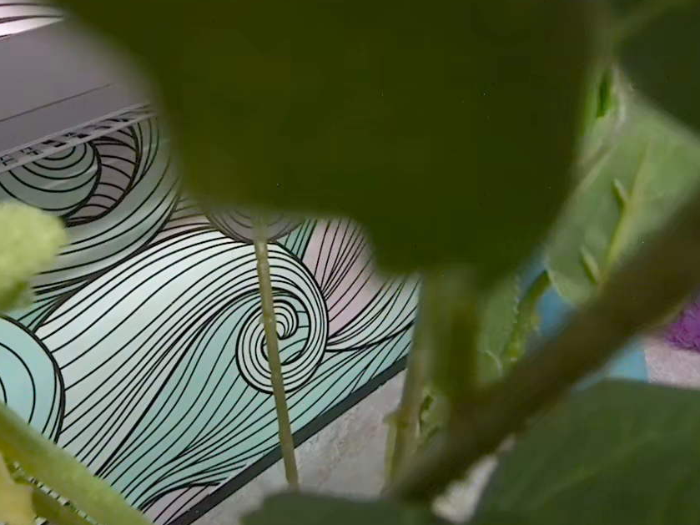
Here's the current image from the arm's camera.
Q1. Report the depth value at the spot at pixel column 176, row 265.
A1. Its depth is about 49.9 centimeters.

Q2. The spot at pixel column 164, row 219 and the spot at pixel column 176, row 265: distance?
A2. Somewhere around 4.1 centimeters.

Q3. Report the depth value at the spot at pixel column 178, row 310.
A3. I'd say 50.7 centimeters.

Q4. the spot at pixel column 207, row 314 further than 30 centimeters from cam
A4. Yes.

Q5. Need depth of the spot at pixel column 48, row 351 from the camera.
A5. The camera is 44.6 centimeters from the spot at pixel column 48, row 351.

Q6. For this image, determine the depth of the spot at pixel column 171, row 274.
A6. It's roughly 49.7 centimeters from the lens.

